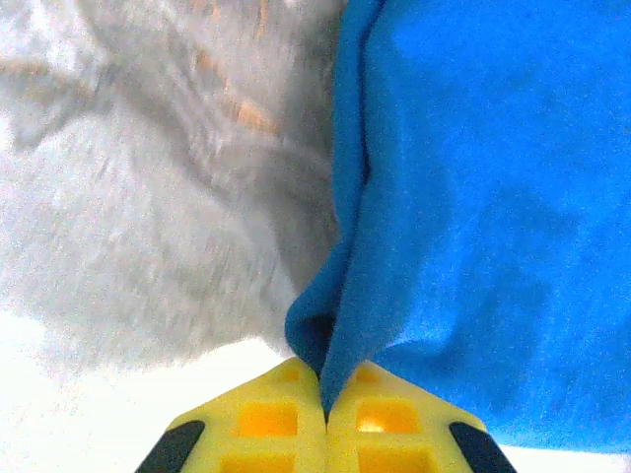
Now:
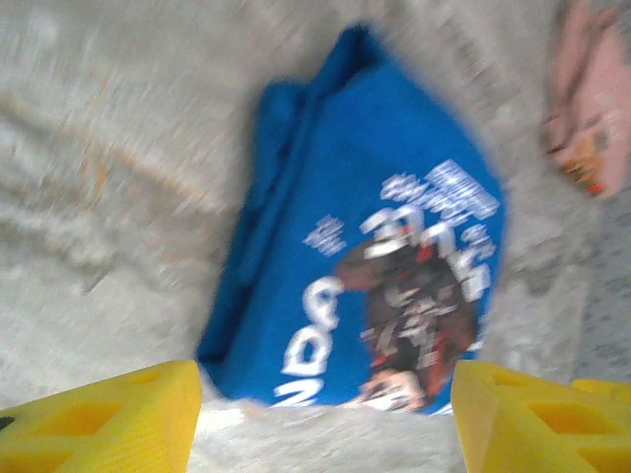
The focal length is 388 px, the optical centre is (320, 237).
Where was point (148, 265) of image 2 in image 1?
[193, 121]
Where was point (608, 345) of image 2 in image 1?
out of view
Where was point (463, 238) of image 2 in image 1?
out of view
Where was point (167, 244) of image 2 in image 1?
[247, 82]
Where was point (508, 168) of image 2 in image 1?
out of view
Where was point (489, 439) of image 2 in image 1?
on the gripper
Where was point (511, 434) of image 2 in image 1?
on the gripper
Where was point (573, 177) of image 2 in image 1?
out of view
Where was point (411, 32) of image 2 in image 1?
out of view
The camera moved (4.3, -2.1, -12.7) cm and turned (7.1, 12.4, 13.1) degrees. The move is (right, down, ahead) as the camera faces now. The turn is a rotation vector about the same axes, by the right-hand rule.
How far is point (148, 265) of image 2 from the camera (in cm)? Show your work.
Match in image 1: (193, 121)
Lens distortion: small
With the camera's turn undone = (193, 121) rotated by (-7.1, -12.4, -13.1) degrees = (76, 206)
Shift in x = 76 - 148 = -72 px
Pixels from centre = 76 - 320 = -244 px
Depth = (focal length × move right - pixels from centre × move ahead) / shift = (388 × 4.3 - (-244) × (-12.7)) / (-72) = (1668.4 - 3098.8) / (-72) = -1430.4 / (-72) = 19.9 cm
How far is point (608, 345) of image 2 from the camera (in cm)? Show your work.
Match in image 1: out of view, so can't triangulate
Depth ≈ 65.6 cm
